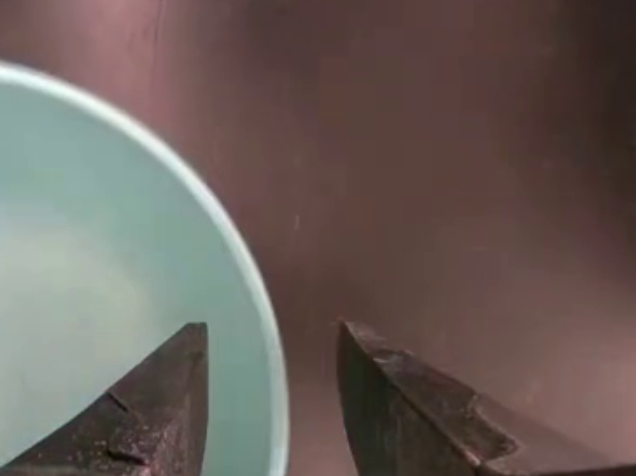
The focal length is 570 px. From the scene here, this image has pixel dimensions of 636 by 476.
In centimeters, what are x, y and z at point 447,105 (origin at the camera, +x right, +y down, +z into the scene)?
(4.3, -4.5, 20.6)

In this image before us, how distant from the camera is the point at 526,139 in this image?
0.21 meters

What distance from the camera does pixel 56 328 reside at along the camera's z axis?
0.531ft

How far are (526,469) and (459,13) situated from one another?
184 mm

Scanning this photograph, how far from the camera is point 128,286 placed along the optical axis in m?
0.16

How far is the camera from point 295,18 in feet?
0.65

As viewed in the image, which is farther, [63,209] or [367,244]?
[367,244]

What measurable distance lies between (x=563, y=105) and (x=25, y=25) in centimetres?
18.7

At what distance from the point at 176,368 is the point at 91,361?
0.10m

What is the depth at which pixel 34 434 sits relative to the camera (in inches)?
6.27

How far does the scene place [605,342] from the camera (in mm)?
207

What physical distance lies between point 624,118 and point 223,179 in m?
0.14

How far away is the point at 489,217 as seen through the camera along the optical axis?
8.04 inches

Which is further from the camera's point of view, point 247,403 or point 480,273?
point 480,273

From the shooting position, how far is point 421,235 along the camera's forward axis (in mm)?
199

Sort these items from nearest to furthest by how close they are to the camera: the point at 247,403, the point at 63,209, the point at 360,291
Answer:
the point at 247,403 → the point at 63,209 → the point at 360,291

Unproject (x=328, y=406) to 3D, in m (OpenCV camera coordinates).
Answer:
(0.003, 0.055, 0.186)

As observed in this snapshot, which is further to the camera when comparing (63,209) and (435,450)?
(63,209)

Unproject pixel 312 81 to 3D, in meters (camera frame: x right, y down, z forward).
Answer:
(-0.002, -0.053, 0.198)

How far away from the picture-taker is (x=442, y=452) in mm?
68

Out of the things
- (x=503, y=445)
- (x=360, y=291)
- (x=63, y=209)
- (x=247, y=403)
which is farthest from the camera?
(x=360, y=291)

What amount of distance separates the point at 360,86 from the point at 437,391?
0.465 feet

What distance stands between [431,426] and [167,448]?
3.2cm
